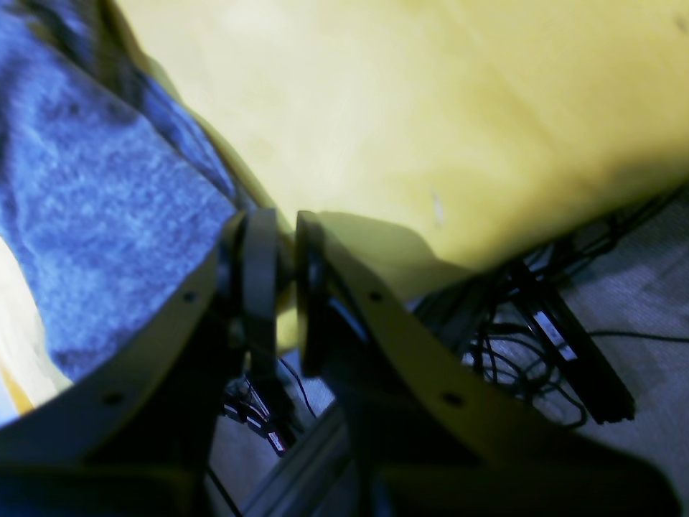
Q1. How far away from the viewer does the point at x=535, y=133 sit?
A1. About 97 millimetres.

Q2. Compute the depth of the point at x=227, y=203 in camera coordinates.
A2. About 136 millimetres.

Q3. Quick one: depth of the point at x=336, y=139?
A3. About 122 millimetres.

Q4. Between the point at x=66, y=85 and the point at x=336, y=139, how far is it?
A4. About 113 millimetres.

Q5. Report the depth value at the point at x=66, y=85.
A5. About 144 millimetres.

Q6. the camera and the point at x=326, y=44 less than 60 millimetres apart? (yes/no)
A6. No.

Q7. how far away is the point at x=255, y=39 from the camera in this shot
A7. About 126 millimetres.

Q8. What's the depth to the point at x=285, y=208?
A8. About 138 millimetres.

